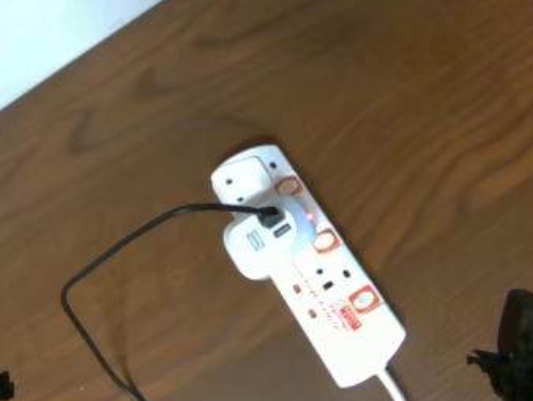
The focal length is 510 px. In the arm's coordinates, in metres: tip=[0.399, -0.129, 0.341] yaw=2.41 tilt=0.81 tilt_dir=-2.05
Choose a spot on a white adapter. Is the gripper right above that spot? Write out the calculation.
White adapter: pixel (287, 248)
Spot straight below the gripper: (332, 353)
Gap right in the image ~ -0.027 m
Gap up in the image ~ 0.077 m
Image right, in the arm's axes = (cos(yaw), sin(yaw)) = (cos(2.41), sin(2.41)) = (-0.744, 0.668)
Image up, in the arm's axes = (-sin(yaw), cos(yaw)) = (-0.668, -0.744)
Move = gap right * image right + gap up * image up = -0.027 * (-0.744, 0.668) + 0.077 * (-0.668, -0.744) = (-0.031, -0.075) m
Target = tip + move = (0.399, -0.129) + (-0.031, -0.075) = (0.368, -0.204) m
Length of the move = sqrt((-0.031)**2 + (-0.075)**2) = 0.081 m
Lined up (within 0.02 m)? 0.081 >= 0.02, so no
